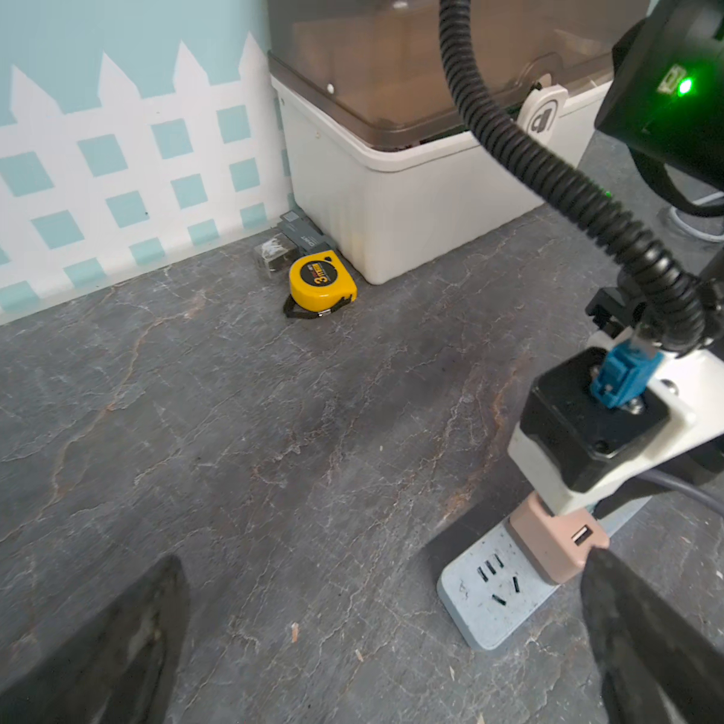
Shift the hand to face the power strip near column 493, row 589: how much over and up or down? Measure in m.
0.065 metres right, then 0.133 metres down
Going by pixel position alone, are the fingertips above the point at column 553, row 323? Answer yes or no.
No
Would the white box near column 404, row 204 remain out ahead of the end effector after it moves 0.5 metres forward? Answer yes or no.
No
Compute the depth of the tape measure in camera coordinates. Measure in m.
0.363 metres
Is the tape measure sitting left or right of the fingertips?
Left
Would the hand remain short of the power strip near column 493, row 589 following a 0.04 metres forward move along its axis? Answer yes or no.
Yes
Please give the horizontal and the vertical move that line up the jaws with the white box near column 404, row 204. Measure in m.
0.020 metres right, then 0.038 metres up
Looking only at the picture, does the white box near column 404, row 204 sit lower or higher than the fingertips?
Higher
